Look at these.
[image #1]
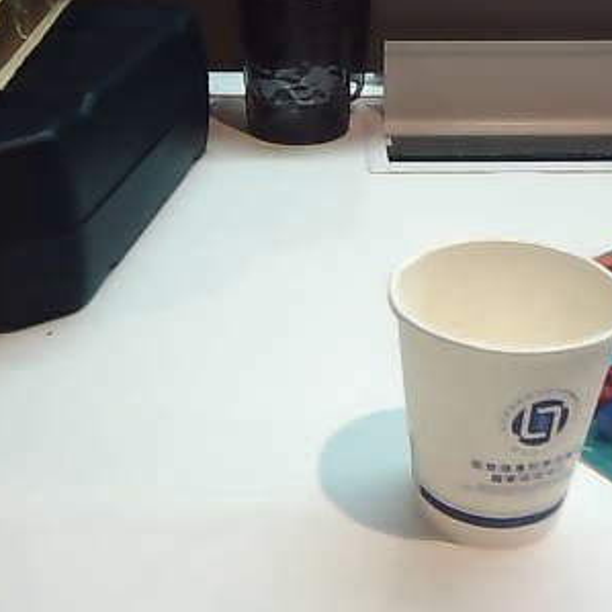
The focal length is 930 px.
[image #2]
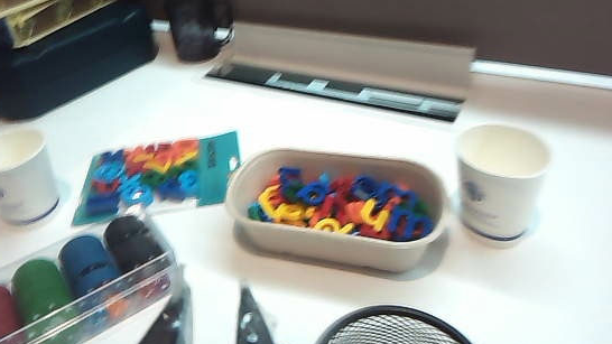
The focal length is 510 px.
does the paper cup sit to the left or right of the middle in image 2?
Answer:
Right.
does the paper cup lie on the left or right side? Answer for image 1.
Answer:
Right.
